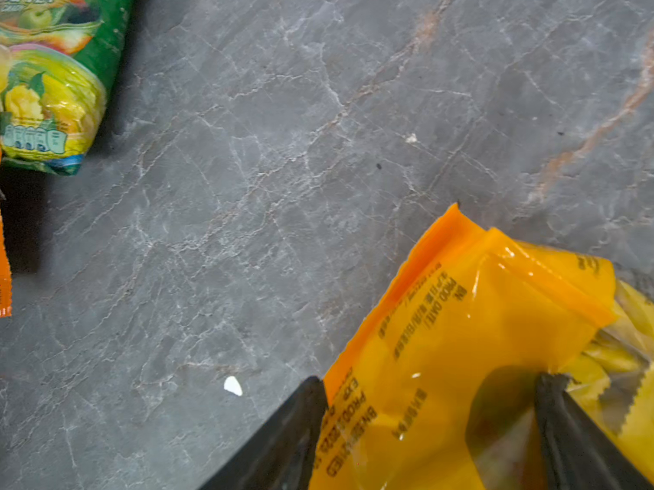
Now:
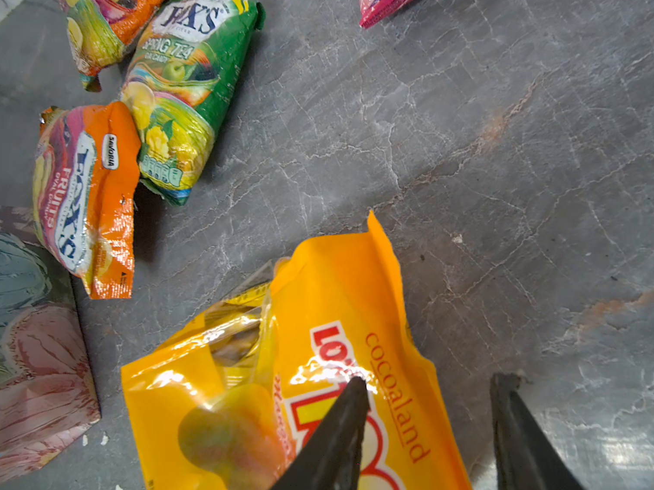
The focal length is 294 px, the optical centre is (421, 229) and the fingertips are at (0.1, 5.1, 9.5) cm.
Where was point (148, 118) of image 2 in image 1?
[4, 78]
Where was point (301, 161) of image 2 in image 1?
[223, 104]
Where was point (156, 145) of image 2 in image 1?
[22, 108]
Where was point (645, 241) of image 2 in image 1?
[579, 94]
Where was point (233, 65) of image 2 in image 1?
[118, 7]
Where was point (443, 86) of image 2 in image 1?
out of view
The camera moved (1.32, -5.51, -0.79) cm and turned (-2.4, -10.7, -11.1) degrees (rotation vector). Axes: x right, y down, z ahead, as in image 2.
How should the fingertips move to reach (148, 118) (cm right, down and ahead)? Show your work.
In image 1: (4, 78)
Lens distortion: small
With the camera's turn undone = (4, 78) rotated by (2.4, 10.7, 11.1) degrees = (157, 33)
Shift in y = 33 − 118 = -85 px
Pixels from centre = 33 − 229 = -196 px
Depth = (focal length × move down − pixels from centre × move ahead) ÷ shift = (294 × (-5.51) − (-196) × (-0.79)) ÷ (-85) = (-1619.94 − 154.84) ÷ (-85) = -1774.78 ÷ (-85) = 20.9 cm
Right of the camera ≈ -19.6 cm
Down from the camera ≈ -7.4 cm
From the fingertips = (right, down, depth) − fingertips = (-19.6, -7.4, 20.9) − (0.1, 5.1, 9.5) = (-19.7, -12.5, 11.4) cm
Between the fingers? no
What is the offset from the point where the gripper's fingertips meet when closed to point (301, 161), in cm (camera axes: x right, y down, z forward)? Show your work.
In image 1: (223, 104)
Lens distortion: small
With the camera's turn undone = (223, 104) rotated by (2.4, 10.7, 11.1) degrees = (317, 73)
Shift in y = 73 − 161 = -88 px
Pixels from centre = 73 − 229 = -156 px
Depth = (focal length × move down − pixels from centre × move ahead) ÷ shift = (294 × (-5.51) − (-156) × (-0.79)) ÷ (-88) = (-1619.94 − 123.24) ÷ (-88) = -1743.18 ÷ (-88) = 19.8 cm
Right of the camera ≈ -8.2 cm
Down from the camera ≈ -4.3 cm
From the fingertips = (right, down, depth) − fingertips = (-8.2, -4.3, 19.8) − (0.1, 5.1, 9.5) = (-8.3, -9.4, 10.3) cm
Between the fingers? no
